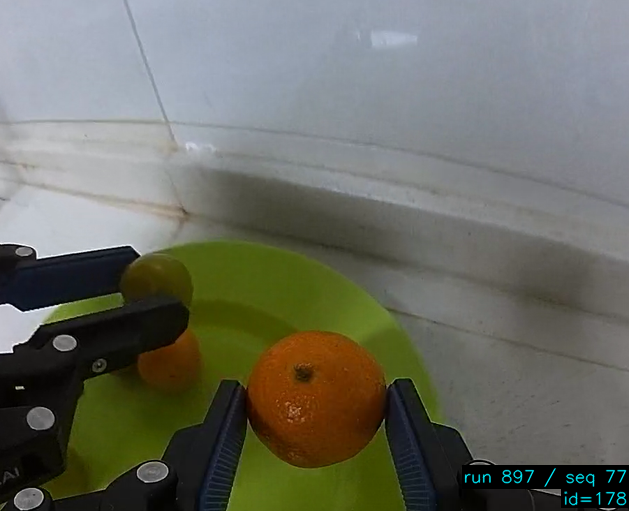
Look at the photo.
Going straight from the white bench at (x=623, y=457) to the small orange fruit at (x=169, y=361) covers 0.209 m.
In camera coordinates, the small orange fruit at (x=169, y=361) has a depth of 0.171 m.
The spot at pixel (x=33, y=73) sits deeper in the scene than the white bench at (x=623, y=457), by 0.097 m.
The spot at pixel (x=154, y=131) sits 0.243 m from the camera.
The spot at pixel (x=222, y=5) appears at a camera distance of 0.163 m.
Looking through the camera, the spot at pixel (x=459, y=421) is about 0.169 m away.
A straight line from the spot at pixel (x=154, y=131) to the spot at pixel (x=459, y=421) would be 0.230 m long.
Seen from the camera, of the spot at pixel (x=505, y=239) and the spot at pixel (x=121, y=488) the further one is the spot at pixel (x=505, y=239).
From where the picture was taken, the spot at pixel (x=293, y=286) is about 0.203 m away.
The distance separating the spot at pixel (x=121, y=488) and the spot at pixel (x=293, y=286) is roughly 0.144 m.
